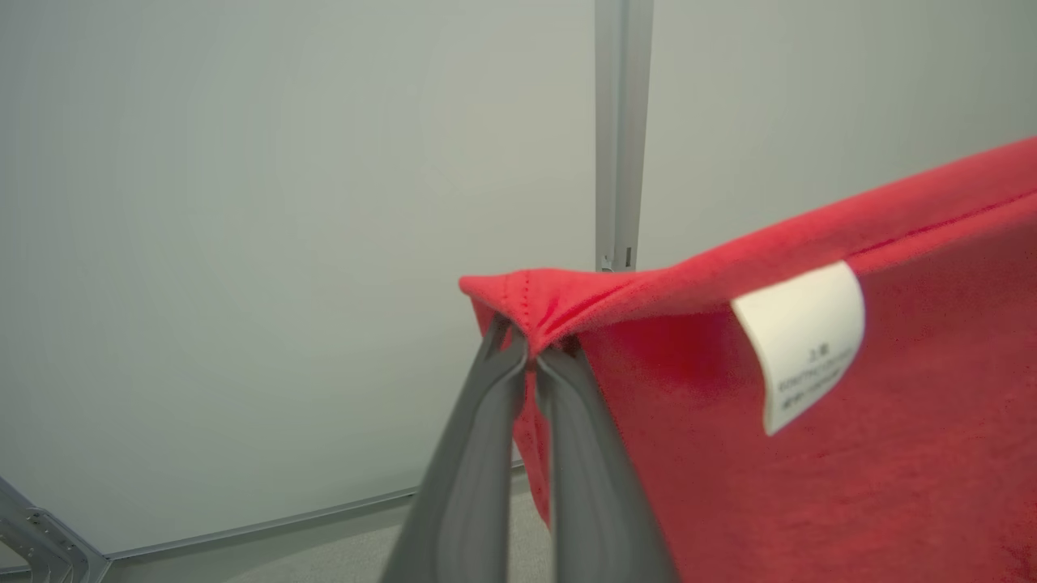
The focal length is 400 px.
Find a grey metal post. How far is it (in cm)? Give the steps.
Location: (622, 121)
Endpoints: (595, 136), (645, 136)
Size in the image = 645 − 595 = 50 px
Physical size ≈ 7.0 cm
Depth = focal length × physical size ÷ size in the image = 400 × 7.0 ÷ 50 = 56.0 cm
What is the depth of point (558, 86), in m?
0.479
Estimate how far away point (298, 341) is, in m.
0.564
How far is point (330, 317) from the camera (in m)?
0.557
